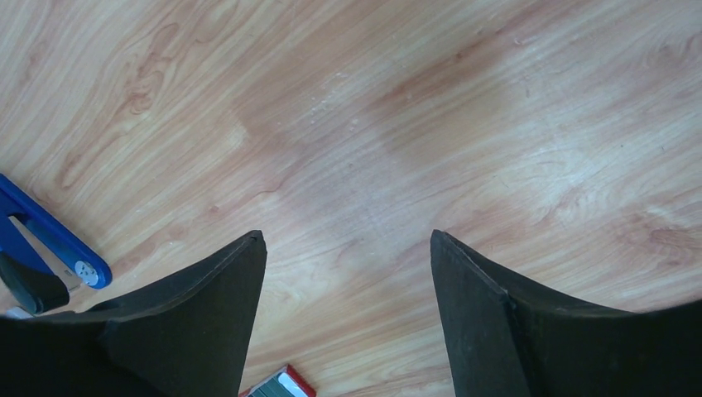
**Question:** Along the approach direction, how far must the gripper still advance to reach the stapler? Use cm. Just the number.
**Answer:** 4.8

